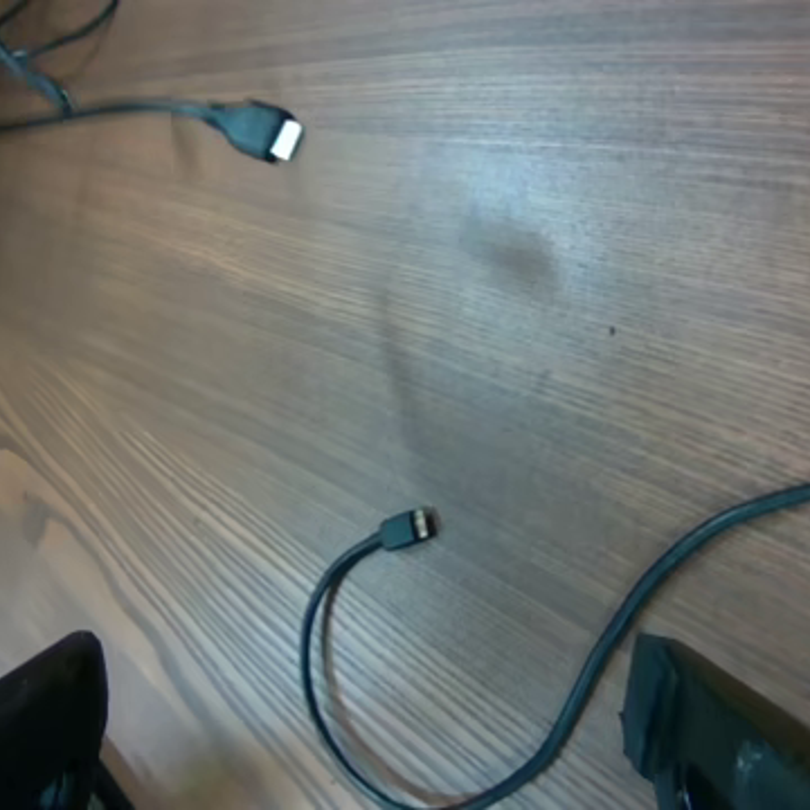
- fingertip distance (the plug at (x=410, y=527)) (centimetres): 24.9
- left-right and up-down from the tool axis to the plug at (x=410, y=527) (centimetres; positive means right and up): 1.3, -12.4
